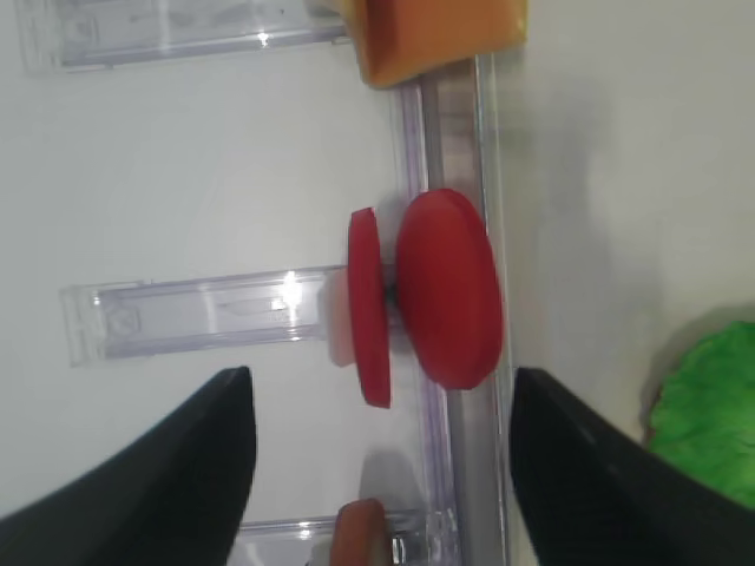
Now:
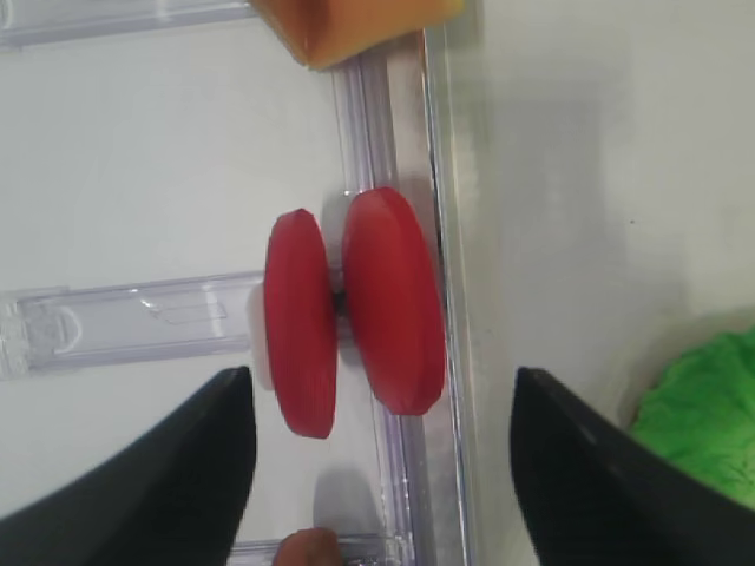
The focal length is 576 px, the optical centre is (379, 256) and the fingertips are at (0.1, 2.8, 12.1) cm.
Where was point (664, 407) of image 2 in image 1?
[684, 388]
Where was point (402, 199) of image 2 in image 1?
[464, 198]
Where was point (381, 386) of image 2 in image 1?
[437, 363]
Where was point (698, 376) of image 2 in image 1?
[714, 360]
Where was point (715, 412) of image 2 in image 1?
[729, 392]
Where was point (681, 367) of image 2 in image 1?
[699, 351]
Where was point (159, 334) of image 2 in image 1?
[227, 324]
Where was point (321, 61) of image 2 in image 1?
[385, 80]
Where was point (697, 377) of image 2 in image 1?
[713, 361]
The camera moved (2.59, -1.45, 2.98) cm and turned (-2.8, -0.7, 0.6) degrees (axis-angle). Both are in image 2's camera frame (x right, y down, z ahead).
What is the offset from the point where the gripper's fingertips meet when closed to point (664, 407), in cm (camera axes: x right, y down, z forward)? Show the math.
Match in image 1: (684, 388)
Lens distortion: small
With the camera's turn undone = (684, 388) rotated by (2.8, 0.7, -0.6) degrees = (691, 356)
Shift in y = 356 - 407 = -51 px
Pixels from centre = 356 - 256 = 100 px
Depth = (focal length · move down - pixels from centre · move ahead) / shift = (576 · (-1.45) - 100 · 2.98) / (-51) = (-835.2 - 298) / (-51) = -1133.2 / (-51) = 22.2 cm
Right of the camera = (x - centre x) · depth / focal length = (664 - 379) · 22.2 / 576 = 11.0 cm
Down from the camera = (y - centre y) · depth / focal length = (407 - 256) · 22.2 / 576 = 5.8 cm
From the fingertips = (right, down, depth) - fingertips = (11.0, 5.8, 22.2) - (0.1, 2.8, 12.1) = (10.9, 3.0, 10.1) cm
Between the fingers? no
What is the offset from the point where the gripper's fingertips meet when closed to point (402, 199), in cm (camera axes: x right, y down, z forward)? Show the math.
Match in image 1: (464, 198)
Lens distortion: small
With the camera's turn undone = (464, 198) rotated by (2.8, 0.7, -0.6) degrees = (471, 168)
Shift in x = 471 - 402 = 69 px
Pixels from centre = 471 - 379 = 92 px
Depth = (focal length · move right - pixels from centre · move ahead) / shift = (576 · 2.59 - 92 · 2.98) / 69 = (1491.84 - 274.16) / 69 = 1217.68 / 69 = 17.6 cm
Right of the camera = (x - centre x) · depth / focal length = (402 - 379) · 17.6 / 576 = 0.7 cm
Down from the camera = (y - centre y) · depth / focal length = (199 - 256) · 17.6 / 576 = -1.7 cm
From the fingertips = (right, down, depth) - fingertips = (0.7, -1.7, 17.6) - (0.1, 2.8, 12.1) = (0.6, -4.5, 5.5) cm
Between the fingers? no
